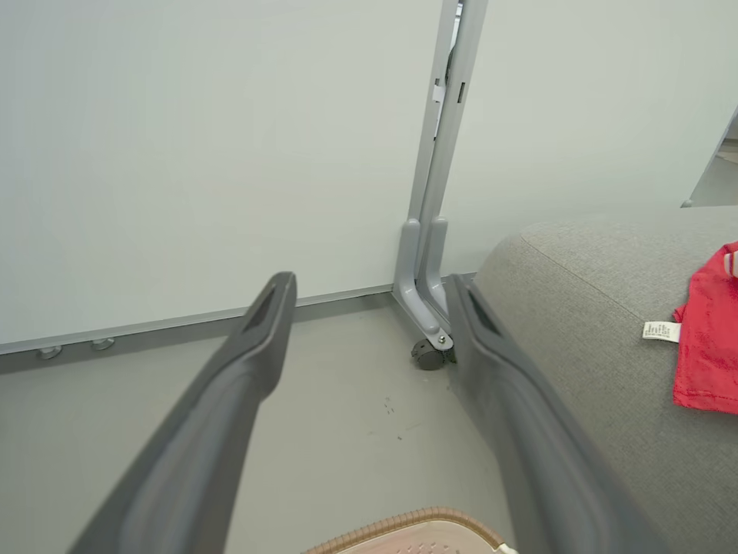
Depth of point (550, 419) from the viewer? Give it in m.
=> 0.067
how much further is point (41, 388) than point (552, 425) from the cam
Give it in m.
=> 0.534
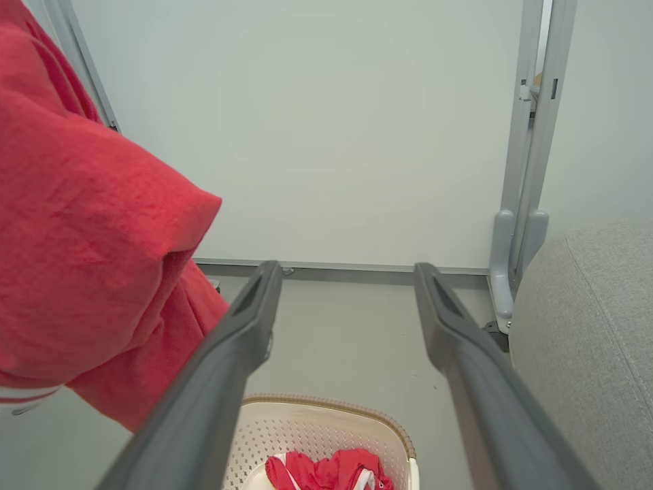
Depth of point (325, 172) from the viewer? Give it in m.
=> 0.798
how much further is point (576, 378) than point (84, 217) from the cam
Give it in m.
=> 0.188
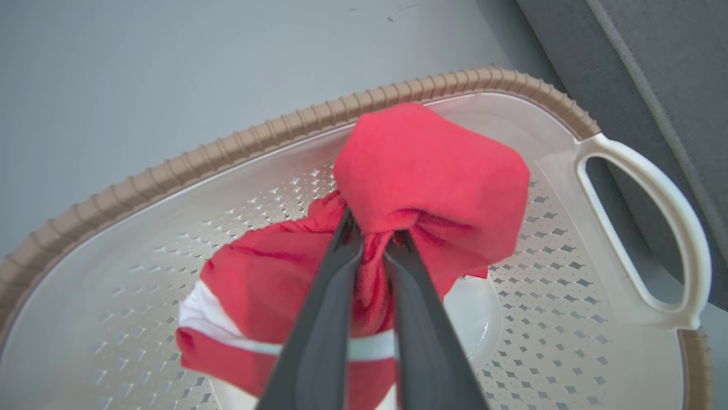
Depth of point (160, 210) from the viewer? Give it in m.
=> 0.105
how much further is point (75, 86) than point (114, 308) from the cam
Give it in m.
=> 0.125
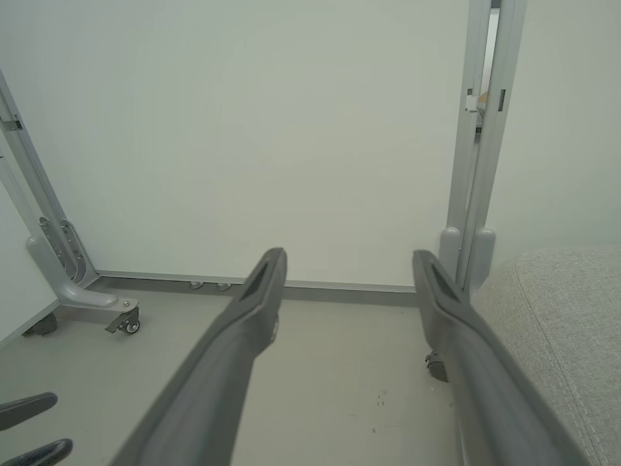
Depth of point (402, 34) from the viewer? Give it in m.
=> 0.504
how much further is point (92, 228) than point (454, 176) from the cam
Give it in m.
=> 0.273
